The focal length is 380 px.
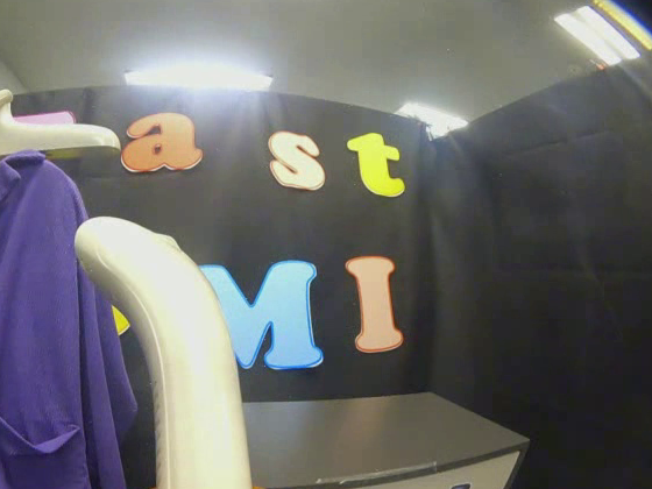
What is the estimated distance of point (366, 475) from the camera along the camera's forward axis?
0.37m

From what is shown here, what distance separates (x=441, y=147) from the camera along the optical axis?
4.344 ft

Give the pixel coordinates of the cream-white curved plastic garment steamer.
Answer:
(182, 404)

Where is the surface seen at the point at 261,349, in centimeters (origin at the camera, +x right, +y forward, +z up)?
(-15.7, 91.4, -30.2)

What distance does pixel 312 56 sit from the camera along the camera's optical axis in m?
2.71

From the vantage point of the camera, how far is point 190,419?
96mm

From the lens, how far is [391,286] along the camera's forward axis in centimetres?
113.1

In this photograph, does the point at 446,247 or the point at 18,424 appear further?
the point at 446,247

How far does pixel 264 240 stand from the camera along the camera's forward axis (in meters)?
1.02

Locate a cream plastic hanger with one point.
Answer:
(1, 136)

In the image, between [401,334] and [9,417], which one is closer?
[9,417]

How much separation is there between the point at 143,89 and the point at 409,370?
1.28m

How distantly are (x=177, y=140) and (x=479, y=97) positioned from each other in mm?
3124

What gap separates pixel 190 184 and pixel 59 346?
74.7 centimetres

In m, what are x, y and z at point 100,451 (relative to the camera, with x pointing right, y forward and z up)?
(-0.246, 0.315, -0.267)

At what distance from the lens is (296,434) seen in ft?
1.60

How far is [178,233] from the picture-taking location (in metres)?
0.93

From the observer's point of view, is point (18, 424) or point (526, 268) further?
point (526, 268)

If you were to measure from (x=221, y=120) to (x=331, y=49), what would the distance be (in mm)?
2037
